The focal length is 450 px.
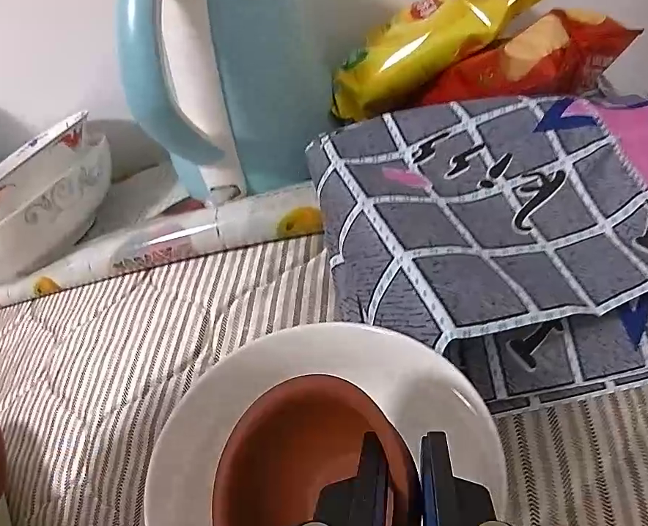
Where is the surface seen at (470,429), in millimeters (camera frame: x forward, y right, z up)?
(130, 46, -52)

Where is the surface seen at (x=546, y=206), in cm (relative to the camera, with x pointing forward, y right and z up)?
(21.3, 11.3, 3.2)

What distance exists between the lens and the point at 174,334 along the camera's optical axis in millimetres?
279

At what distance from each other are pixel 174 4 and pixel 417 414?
281 millimetres

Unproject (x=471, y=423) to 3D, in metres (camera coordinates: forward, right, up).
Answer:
(0.131, 0.046, -0.050)

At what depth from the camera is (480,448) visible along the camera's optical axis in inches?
4.87

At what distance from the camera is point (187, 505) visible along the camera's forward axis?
0.467 feet

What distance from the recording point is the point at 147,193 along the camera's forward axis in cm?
44.4

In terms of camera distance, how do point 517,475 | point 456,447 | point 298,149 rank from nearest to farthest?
point 456,447, point 517,475, point 298,149

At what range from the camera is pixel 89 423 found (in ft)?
0.808

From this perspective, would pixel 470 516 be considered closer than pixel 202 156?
Yes

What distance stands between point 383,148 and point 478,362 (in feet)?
0.431

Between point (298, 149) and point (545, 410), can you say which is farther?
point (298, 149)

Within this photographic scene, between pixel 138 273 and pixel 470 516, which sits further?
pixel 138 273

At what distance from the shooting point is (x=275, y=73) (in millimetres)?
299

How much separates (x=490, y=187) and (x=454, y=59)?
13.6 centimetres

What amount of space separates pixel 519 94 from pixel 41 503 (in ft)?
1.270

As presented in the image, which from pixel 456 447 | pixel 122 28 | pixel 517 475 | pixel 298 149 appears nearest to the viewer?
pixel 456 447

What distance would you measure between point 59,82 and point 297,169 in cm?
34.1

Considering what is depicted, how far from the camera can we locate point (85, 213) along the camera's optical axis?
15.17 inches

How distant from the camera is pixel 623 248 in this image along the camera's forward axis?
0.621 feet

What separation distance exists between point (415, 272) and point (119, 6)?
0.782ft

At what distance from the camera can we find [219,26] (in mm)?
268
